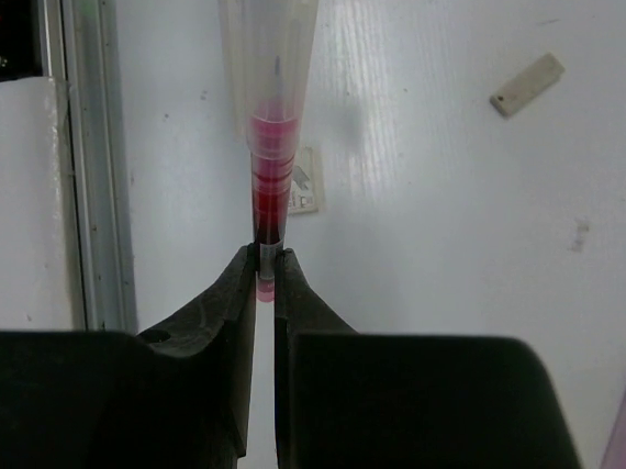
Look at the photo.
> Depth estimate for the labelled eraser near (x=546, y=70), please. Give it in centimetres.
33.8
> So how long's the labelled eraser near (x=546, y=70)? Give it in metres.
0.058
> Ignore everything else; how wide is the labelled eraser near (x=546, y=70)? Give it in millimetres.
22
